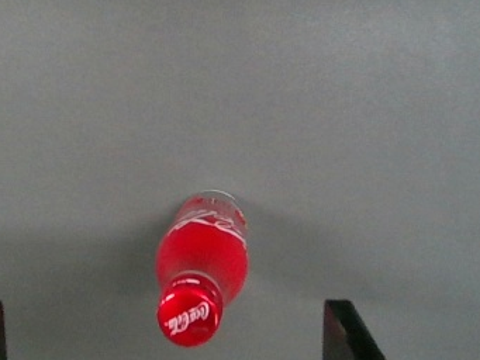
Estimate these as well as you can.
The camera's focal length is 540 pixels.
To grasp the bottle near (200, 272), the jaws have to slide right.
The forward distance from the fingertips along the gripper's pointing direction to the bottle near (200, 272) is 8.5 centimetres.
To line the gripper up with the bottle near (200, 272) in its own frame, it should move 1.3 centimetres right and 2.4 centimetres down.
